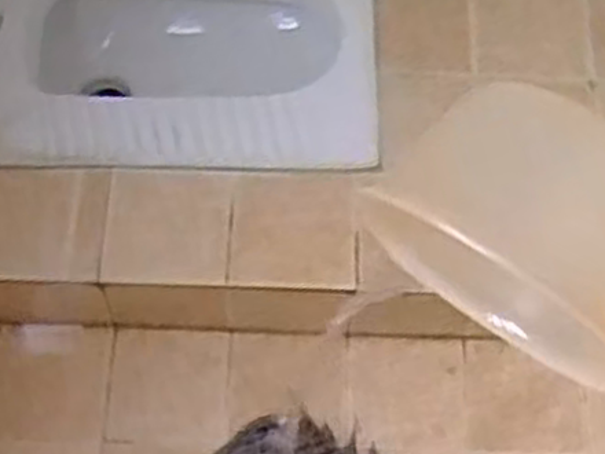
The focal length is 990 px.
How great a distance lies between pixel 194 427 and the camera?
3.947 feet

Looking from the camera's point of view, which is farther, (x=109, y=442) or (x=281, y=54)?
(x=281, y=54)

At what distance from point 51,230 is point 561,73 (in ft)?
2.201

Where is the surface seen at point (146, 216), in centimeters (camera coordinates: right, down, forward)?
(-18.5, -1.2, 117.2)

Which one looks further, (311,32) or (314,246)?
(311,32)

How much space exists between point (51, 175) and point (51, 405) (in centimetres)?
27.9

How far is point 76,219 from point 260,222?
218 millimetres

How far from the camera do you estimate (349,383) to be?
1.237 metres

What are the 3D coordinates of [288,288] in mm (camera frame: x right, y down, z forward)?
(-17, 73, 1174)

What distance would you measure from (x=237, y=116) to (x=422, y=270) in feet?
2.139

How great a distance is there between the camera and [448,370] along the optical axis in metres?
1.240

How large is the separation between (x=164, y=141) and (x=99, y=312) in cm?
22.2

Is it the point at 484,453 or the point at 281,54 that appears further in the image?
the point at 281,54

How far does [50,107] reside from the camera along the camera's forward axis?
1.230 meters

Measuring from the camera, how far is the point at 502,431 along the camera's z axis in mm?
1225

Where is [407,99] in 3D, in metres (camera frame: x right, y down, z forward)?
(0.131, -0.158, 1.238)

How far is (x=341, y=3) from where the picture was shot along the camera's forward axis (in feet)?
4.261

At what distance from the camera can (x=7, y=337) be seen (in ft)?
3.981

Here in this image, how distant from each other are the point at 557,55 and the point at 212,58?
46.3 centimetres

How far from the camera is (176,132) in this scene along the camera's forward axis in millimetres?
1219

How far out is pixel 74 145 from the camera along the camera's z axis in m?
1.195
